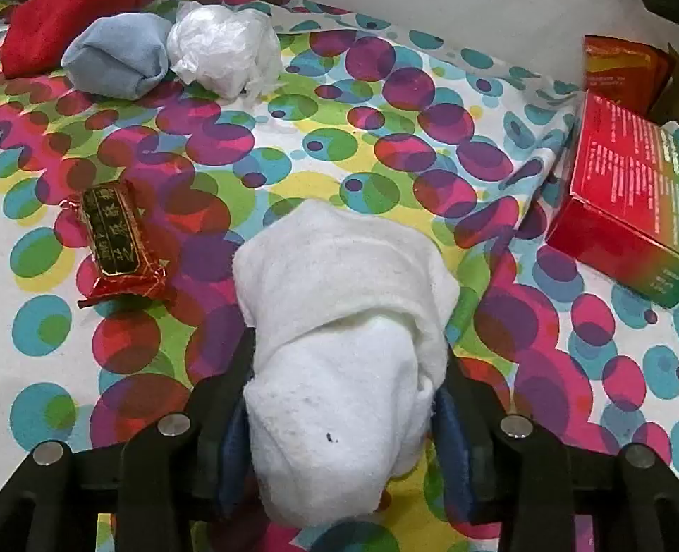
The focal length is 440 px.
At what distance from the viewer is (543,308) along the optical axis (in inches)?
5.97

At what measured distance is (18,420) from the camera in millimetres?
104

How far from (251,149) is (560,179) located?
5.84 inches

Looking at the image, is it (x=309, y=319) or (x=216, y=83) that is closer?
(x=309, y=319)

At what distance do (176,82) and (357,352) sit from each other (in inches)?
7.70

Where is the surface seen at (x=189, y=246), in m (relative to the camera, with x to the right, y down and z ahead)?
(-0.054, -0.010, 0.150)

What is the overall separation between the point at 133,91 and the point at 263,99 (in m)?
0.07

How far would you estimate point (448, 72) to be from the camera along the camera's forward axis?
21.0 cm

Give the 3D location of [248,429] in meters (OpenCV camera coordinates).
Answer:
(-0.019, 0.032, 0.085)

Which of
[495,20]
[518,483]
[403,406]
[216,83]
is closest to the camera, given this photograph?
[518,483]

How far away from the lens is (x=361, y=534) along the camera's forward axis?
0.335ft

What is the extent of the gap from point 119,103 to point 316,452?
20.3 cm

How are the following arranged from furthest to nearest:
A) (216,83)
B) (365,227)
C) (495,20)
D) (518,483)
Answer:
(495,20), (216,83), (365,227), (518,483)

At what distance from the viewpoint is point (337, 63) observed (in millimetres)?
224

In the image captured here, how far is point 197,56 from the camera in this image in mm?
167

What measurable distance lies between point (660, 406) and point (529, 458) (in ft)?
0.36

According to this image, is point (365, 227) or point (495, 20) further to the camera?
point (495, 20)

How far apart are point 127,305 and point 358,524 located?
0.10 m

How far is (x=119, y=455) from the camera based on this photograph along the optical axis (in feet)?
0.24

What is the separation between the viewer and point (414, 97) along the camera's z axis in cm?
21.5

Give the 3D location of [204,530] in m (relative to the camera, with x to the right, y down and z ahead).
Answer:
(-0.035, 0.068, 0.097)

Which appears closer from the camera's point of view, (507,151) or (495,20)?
(507,151)

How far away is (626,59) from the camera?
0.23 m
